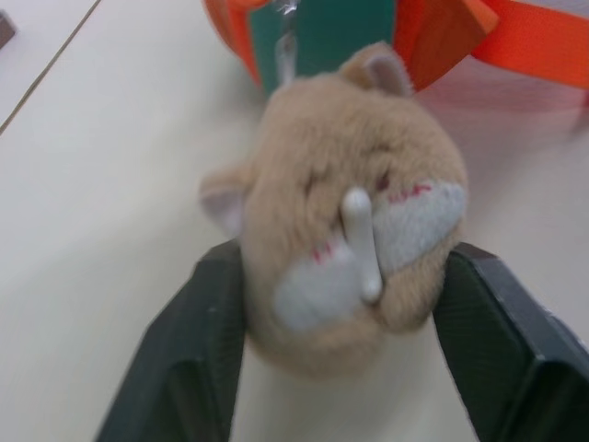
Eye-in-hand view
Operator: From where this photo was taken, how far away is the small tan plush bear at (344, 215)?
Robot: around 78 millimetres
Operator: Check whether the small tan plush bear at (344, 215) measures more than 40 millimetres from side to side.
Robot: yes
